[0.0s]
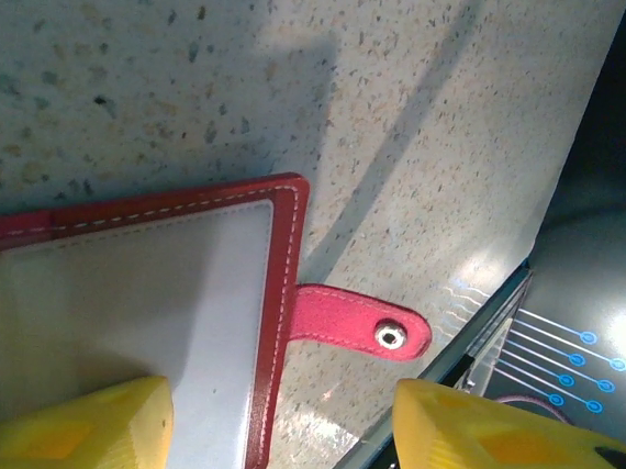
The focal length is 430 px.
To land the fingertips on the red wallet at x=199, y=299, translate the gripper 2cm to the left, 2cm up and 1cm forward.
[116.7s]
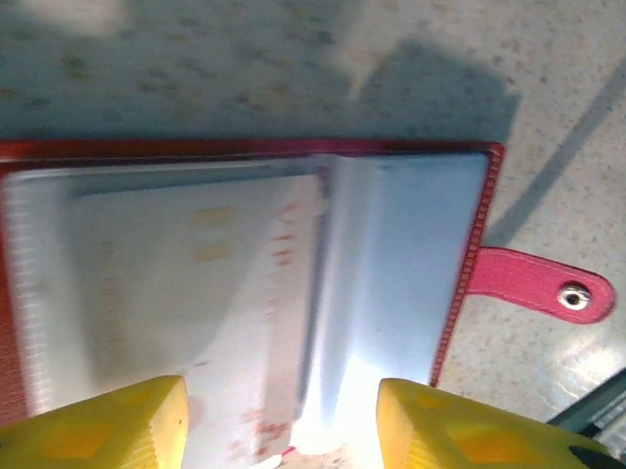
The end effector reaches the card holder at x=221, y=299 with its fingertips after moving 1cm to the left, 2cm up and 1cm forward.
